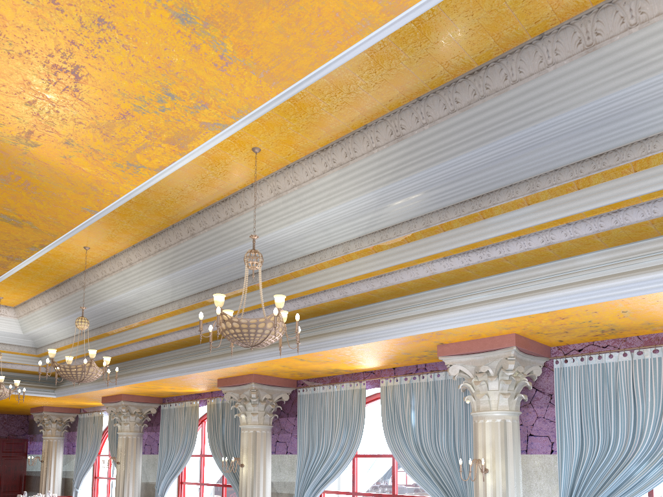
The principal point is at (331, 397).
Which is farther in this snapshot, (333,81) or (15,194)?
(333,81)

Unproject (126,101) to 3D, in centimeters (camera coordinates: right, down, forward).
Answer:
(-84, -122, 228)

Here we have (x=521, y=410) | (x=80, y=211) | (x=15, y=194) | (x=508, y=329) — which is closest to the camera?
(x=15, y=194)

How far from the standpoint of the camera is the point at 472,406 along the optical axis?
279 inches

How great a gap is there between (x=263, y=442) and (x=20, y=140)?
7.75 m

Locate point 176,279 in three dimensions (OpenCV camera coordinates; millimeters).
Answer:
(-2334, -1771, 8345)

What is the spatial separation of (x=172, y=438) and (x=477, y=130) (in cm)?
1022

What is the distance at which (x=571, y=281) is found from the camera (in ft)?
17.6

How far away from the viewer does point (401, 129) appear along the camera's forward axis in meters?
5.08

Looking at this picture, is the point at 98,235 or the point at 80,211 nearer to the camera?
the point at 80,211

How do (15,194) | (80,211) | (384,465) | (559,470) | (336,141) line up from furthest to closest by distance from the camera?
(384,465) → (559,470) → (336,141) → (80,211) → (15,194)

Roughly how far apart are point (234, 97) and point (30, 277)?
29.8 ft

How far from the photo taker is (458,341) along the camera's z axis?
6.91m

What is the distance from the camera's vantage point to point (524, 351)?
22.2 feet

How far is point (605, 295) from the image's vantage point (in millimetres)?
5102

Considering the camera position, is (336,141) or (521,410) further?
(521,410)

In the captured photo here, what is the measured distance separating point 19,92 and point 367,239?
4.29 m

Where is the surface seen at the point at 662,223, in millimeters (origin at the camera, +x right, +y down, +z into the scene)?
(2827, -1488, 4743)

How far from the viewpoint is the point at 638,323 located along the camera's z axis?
19.5 feet

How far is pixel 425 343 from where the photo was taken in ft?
23.1

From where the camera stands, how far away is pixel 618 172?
4482 mm

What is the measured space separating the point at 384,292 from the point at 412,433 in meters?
2.52

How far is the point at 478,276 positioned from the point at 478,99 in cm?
197
